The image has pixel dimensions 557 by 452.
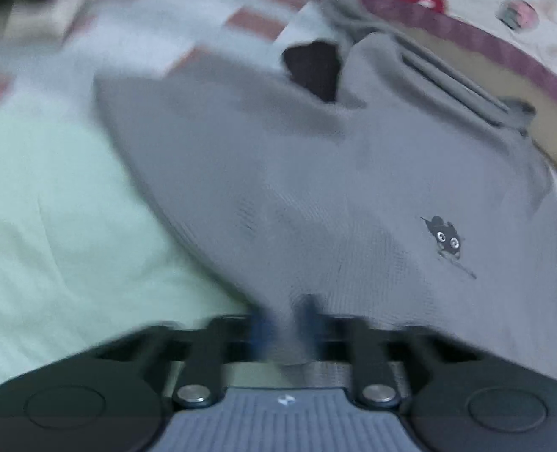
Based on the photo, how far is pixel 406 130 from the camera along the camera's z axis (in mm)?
323

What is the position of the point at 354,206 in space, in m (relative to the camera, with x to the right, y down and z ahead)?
(0.057, -0.015, 0.233)

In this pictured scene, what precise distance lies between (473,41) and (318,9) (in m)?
0.296

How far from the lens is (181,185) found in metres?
0.194

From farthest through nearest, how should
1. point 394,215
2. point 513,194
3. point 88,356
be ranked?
1. point 513,194
2. point 394,215
3. point 88,356

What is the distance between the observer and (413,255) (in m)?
0.230

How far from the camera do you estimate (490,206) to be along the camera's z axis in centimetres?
31.9

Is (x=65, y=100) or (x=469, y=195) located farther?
(x=469, y=195)

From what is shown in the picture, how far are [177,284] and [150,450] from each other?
135 millimetres

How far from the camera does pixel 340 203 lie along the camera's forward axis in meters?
0.229

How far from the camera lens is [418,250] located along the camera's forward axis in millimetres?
236

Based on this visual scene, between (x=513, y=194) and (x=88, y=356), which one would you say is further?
(x=513, y=194)

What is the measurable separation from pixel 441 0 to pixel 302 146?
0.452m

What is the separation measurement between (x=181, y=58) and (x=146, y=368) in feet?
0.971

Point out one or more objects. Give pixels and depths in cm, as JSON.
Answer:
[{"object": "pale green quilt", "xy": [36, 238], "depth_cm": 14.7}, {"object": "grey shirt", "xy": [323, 204], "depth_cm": 22.3}, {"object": "checked blanket", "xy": [180, 39], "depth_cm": 28.8}]

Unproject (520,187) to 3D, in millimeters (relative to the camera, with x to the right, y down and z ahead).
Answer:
(376, -61, 385)

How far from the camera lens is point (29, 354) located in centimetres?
12.5

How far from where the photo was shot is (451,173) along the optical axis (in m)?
0.317
